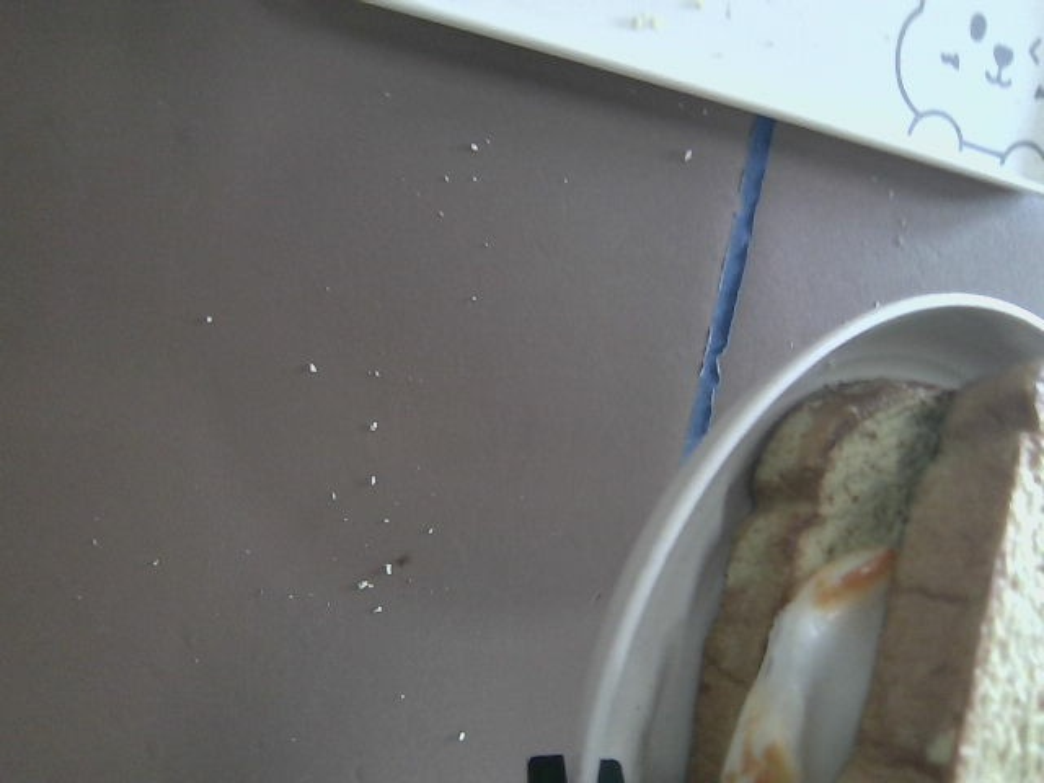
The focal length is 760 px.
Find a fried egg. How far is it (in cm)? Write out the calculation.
Location: (803, 659)
Endpoints: (765, 650), (868, 687)
Apparent size = sqrt((868 - 765)**2 + (687 - 650)**2) = 109 px
True size ~ 2.2 cm
Distance from the camera = focal length * true size / apparent size = 760 * 2.2 / 109 = 15.3 cm
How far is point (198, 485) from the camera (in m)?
0.242
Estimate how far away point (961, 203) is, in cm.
32.9
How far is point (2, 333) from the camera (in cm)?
21.6
